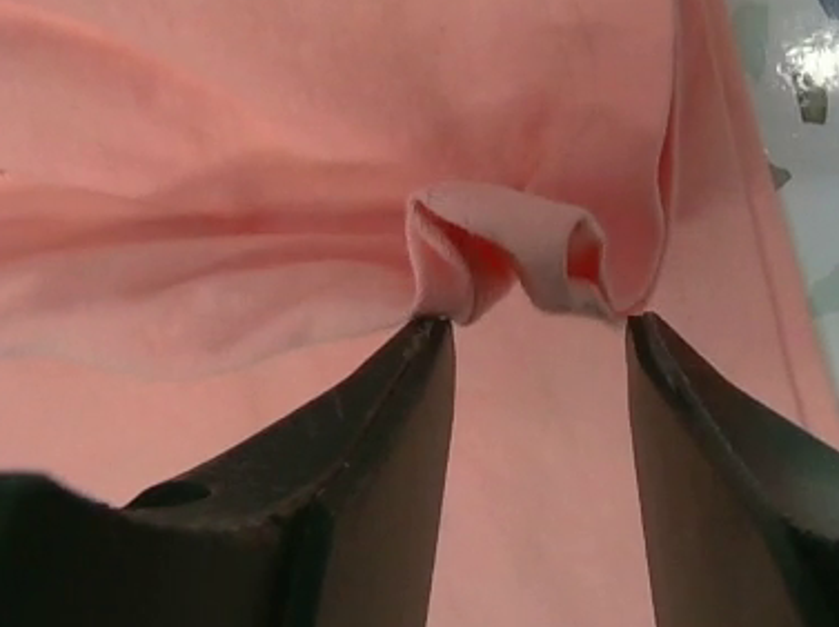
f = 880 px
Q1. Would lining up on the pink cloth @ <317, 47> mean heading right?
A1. No

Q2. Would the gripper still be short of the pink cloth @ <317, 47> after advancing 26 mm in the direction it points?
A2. Yes

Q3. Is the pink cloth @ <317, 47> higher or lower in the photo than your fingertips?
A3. Higher

